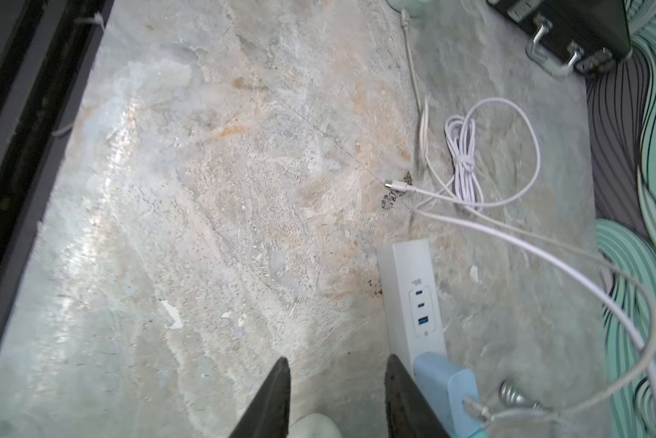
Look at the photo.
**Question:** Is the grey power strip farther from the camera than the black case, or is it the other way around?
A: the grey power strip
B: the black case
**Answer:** B: the black case

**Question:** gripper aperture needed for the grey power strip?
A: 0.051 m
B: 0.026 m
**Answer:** A: 0.051 m

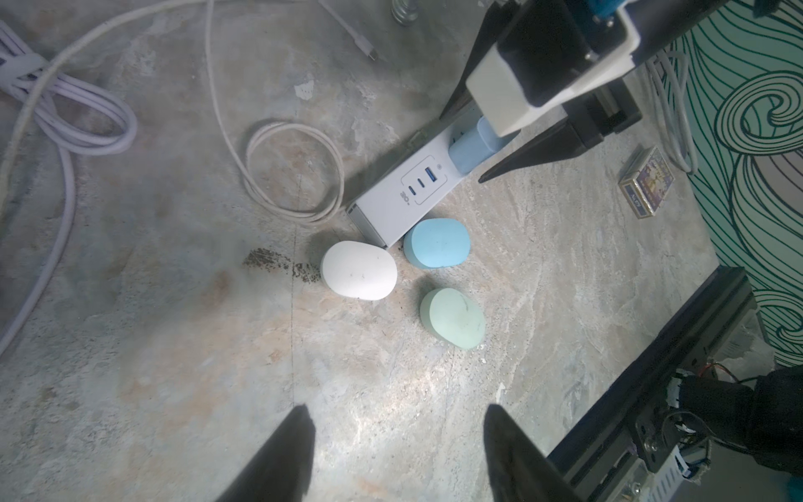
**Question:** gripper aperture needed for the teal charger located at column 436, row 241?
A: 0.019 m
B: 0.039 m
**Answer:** B: 0.039 m

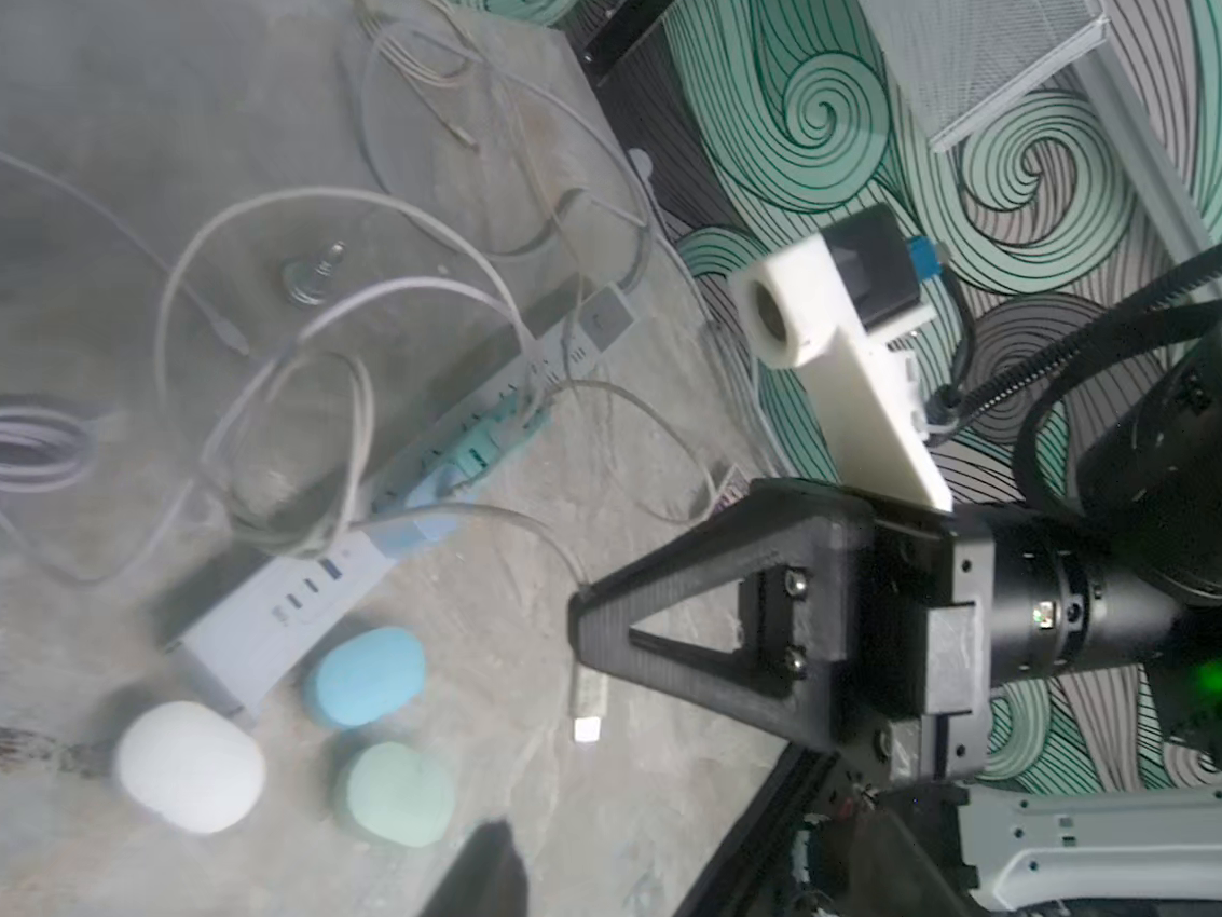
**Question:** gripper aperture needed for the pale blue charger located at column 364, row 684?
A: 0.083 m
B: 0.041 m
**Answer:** B: 0.041 m

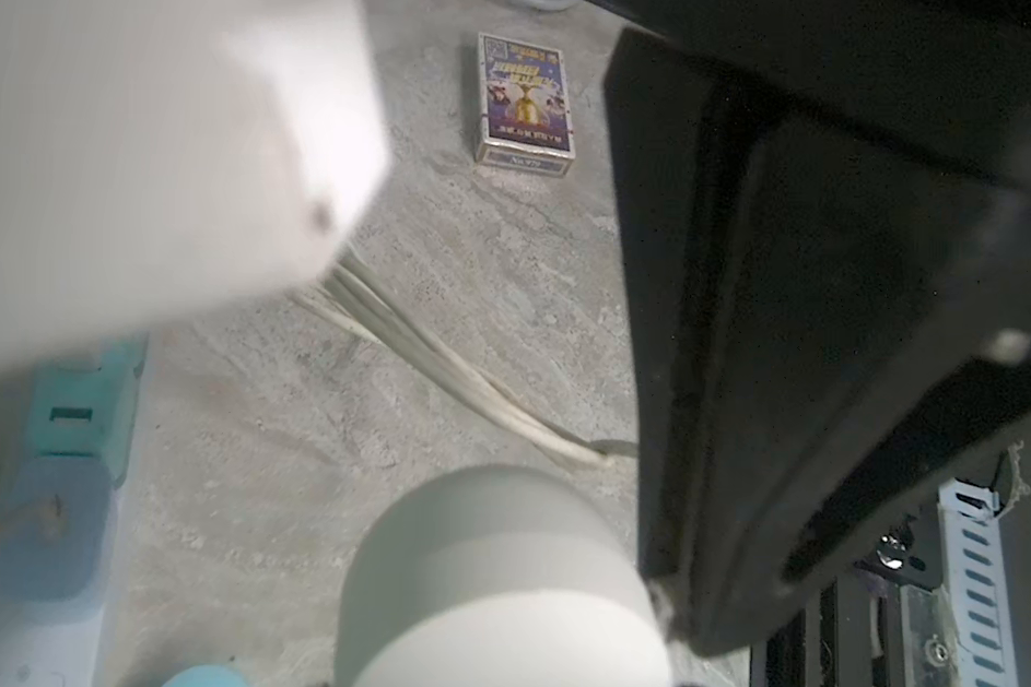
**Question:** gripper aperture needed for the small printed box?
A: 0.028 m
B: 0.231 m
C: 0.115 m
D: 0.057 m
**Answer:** D: 0.057 m

